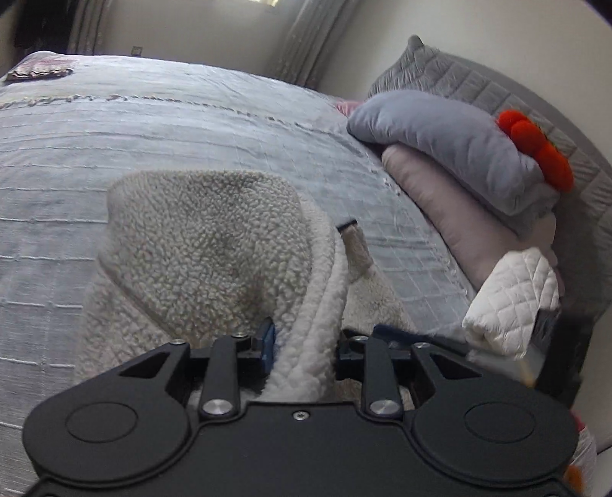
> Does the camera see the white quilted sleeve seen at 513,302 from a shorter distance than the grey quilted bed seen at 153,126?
Yes.
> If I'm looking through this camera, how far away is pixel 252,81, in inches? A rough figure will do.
Looks like 44 in.
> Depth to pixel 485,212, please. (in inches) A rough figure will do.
That's 24 in.
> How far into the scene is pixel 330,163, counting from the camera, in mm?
Somewhere near 738 mm.
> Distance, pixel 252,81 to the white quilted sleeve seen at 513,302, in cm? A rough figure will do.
They're about 131 cm apart.
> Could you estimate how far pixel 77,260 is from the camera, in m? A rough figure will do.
It's 0.25 m away.
